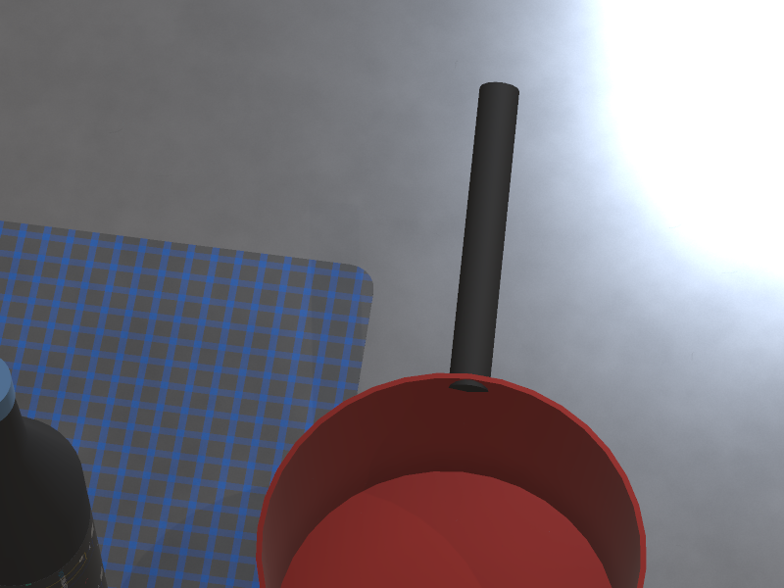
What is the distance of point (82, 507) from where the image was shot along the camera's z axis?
1.435 meters

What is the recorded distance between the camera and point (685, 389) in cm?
166.7

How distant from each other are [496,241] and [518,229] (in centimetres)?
15.2

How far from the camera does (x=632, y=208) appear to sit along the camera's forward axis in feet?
5.652

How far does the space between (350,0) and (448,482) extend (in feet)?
1.087

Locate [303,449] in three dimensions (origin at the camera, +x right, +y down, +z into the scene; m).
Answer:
(-0.046, 0.081, 1.528)

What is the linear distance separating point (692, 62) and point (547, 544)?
334 mm

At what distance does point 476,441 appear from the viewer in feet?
5.251

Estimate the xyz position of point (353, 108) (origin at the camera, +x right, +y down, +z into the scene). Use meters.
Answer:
(-0.023, -0.112, 1.755)

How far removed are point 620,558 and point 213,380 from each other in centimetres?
26.4

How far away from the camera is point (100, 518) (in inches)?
64.02

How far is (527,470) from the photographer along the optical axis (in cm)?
161.0

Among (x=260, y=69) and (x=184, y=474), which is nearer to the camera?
(x=184, y=474)

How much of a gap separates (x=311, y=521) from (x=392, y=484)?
0.178 feet

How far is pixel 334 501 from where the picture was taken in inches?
63.64

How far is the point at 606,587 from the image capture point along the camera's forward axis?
5.261 feet

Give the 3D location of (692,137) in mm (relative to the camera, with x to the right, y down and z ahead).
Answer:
(179, -93, 1746)

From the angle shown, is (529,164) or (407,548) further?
(529,164)

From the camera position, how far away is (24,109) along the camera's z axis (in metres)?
1.753

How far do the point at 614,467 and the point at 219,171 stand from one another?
1.142ft

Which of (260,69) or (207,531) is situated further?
(260,69)
